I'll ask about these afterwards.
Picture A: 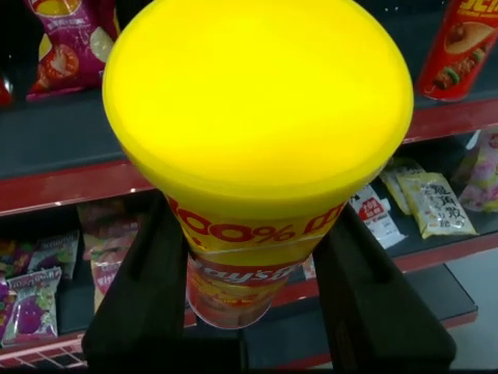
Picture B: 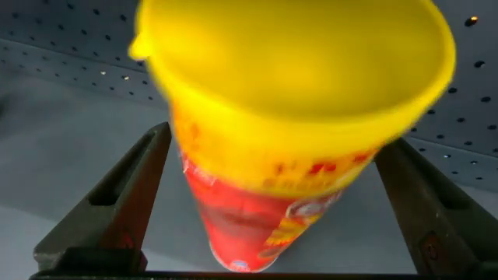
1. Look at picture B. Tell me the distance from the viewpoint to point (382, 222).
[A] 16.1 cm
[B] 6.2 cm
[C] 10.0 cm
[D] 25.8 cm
D
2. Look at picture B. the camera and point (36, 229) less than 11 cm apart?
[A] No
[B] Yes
A
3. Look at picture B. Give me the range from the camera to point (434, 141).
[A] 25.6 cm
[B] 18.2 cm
A
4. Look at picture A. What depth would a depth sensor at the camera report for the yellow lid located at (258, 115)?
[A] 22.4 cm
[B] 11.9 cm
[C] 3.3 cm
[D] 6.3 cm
D
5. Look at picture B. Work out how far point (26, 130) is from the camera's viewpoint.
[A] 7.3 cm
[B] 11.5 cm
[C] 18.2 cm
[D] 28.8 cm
D
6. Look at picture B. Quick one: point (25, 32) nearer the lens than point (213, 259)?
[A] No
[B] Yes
A
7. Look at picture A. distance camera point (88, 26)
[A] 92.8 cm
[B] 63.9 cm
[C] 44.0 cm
C
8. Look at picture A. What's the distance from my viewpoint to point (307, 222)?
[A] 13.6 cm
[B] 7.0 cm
B
